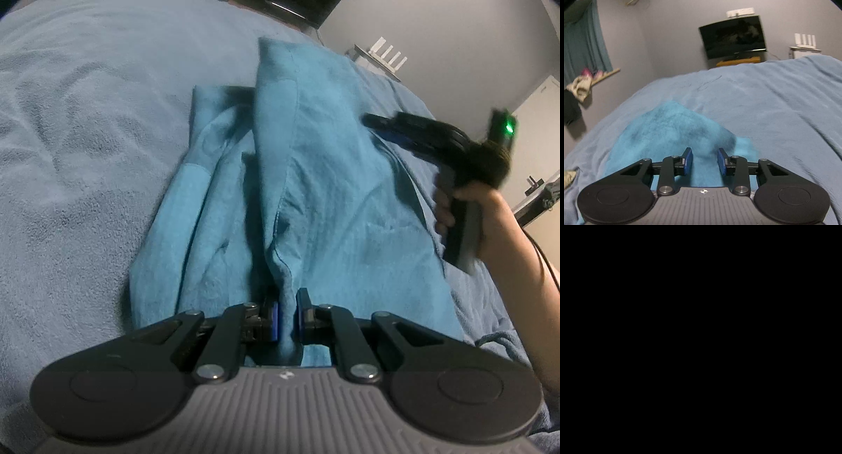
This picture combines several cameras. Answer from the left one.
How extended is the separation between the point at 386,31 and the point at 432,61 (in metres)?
0.520

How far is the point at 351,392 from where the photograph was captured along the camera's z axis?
5.4cm

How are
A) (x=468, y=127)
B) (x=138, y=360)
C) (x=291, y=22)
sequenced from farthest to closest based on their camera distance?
(x=468, y=127) > (x=291, y=22) > (x=138, y=360)

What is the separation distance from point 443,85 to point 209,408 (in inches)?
104.70

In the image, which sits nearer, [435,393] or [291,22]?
[435,393]

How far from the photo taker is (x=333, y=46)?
1548mm

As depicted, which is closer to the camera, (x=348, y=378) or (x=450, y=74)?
(x=348, y=378)

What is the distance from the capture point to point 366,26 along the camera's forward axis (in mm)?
1408

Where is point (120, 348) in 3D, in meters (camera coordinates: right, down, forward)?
(-0.051, 0.036, 0.063)

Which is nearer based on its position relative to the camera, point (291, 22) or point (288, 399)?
point (288, 399)

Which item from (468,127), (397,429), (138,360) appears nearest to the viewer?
(397,429)

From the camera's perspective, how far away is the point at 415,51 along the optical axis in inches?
60.67

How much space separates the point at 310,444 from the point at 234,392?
0.078 feet

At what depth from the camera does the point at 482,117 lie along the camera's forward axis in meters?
1.999

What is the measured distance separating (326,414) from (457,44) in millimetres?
2642

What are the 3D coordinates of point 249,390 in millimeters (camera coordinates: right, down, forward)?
(-9, 39, 55)

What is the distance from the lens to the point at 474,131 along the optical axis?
2.146 m

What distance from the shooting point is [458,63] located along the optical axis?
1570mm

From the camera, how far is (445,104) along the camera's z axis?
1.920 metres

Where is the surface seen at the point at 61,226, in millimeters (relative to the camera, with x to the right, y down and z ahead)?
(-141, -4, 119)

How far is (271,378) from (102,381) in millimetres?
46

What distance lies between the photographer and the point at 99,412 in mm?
36

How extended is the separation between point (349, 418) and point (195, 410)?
3.5 centimetres
